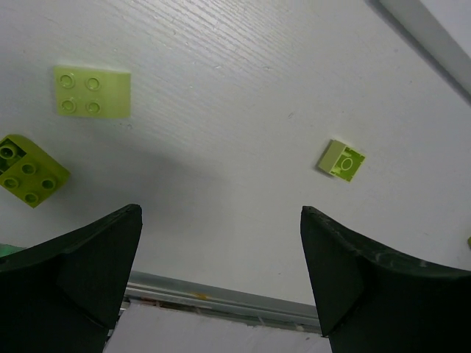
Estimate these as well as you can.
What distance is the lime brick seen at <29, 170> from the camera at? Approx. 20.2 centimetres.
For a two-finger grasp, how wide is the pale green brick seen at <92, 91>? Approx. 3.2 centimetres.
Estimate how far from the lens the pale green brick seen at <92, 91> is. Approx. 19.4 centimetres.
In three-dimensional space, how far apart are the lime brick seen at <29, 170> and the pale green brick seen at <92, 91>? Approx. 7.3 centimetres.
